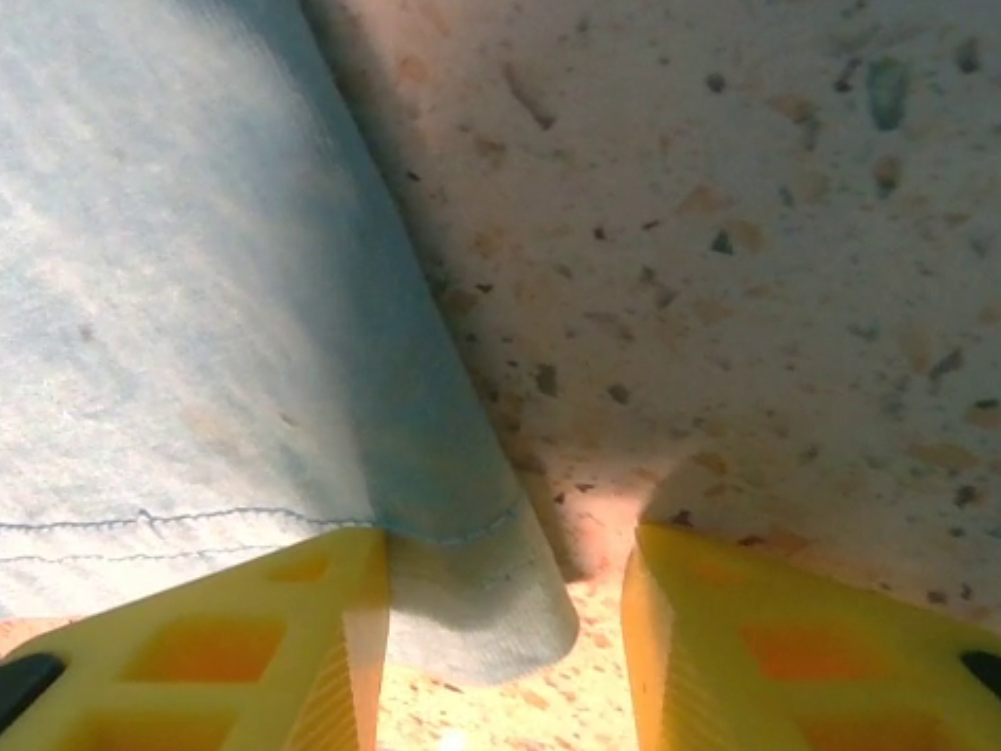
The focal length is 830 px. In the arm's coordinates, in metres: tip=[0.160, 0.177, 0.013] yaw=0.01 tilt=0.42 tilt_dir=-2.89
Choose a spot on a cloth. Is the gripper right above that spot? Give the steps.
Cloth: at (132, 347)
Spot straight below the gripper: (502, 567)
Gap right in the image ≈ -0.051 m
Gap up in the image ≈ 0.016 m
Image right, in the arm's axes = (cos(yaw), sin(yaw)) = (cos(0.01), sin(0.01)) = (1.000, 0.010)
Image up, in the arm's axes = (-sin(yaw), cos(yaw)) = (-0.010, 1.000)
Move = gap right × image right + gap up × image up = -0.051 × (1.000, 0.010) + 0.016 × (-0.010, 1.000) = (-0.051, 0.015) m
Goal = tip + move = (0.160, 0.177) + (-0.051, 0.015) = (0.109, 0.192) m
Length of the move = √((-0.051)² + 0.015²) = 0.053 m
Lined up (within 0.02 m)? 0.053 ≥ 0.02, so no
